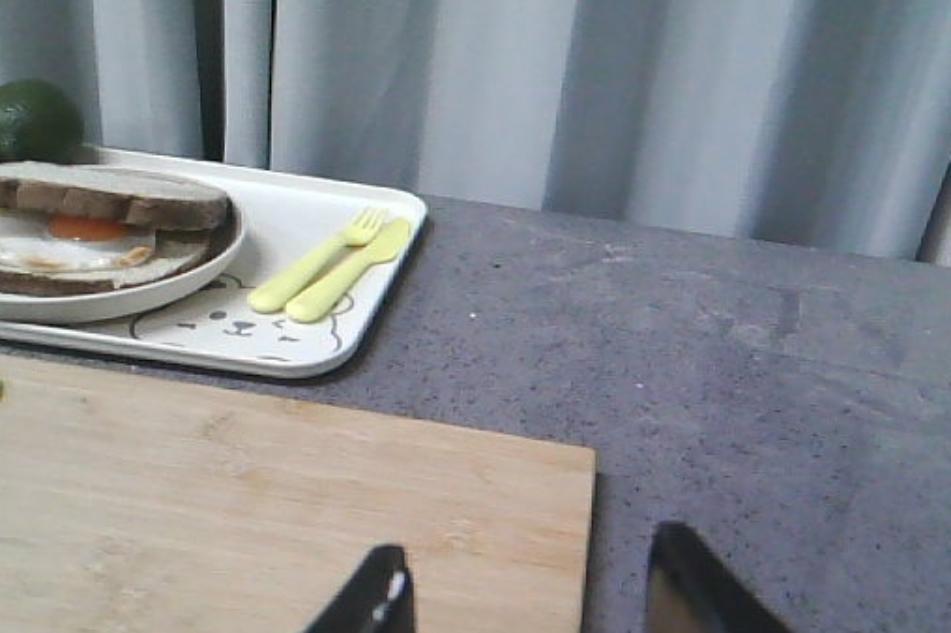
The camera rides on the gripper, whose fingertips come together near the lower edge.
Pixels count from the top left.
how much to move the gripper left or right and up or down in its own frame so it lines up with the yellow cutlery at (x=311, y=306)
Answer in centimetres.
The in-plane displacement from the gripper axis to the yellow cutlery at (x=311, y=306) amounts to 12.8 cm left and 9.4 cm down.
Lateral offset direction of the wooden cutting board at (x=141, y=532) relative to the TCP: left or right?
left
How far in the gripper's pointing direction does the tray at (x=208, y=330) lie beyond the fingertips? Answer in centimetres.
It's 38.7 cm.
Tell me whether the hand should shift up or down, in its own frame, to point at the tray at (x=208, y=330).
In gripper coordinates, pointing straight at the tray at (x=208, y=330) requires the gripper to move down.
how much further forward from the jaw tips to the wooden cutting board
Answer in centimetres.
21.1 cm.
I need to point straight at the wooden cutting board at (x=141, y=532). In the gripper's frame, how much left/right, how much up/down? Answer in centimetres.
Move the gripper 15.0 cm left and 12.0 cm down.
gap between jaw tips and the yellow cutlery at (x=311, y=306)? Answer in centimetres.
Around 44.6 cm, I'd say.
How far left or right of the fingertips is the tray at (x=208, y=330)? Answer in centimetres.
From here, 17.9 cm left.
